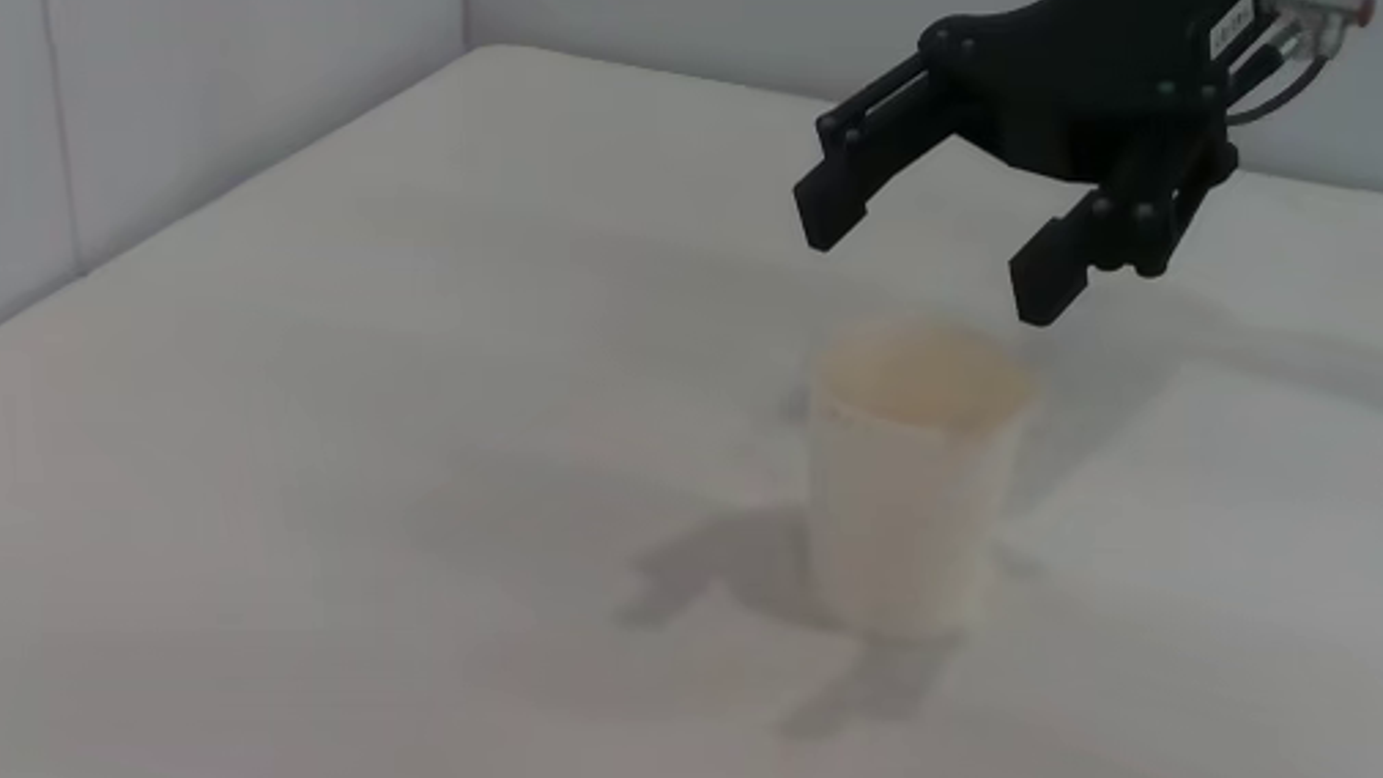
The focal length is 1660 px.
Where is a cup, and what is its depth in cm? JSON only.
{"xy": [916, 472], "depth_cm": 47.8}
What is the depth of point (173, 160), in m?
0.738
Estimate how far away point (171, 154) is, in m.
0.735
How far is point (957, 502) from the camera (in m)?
0.490
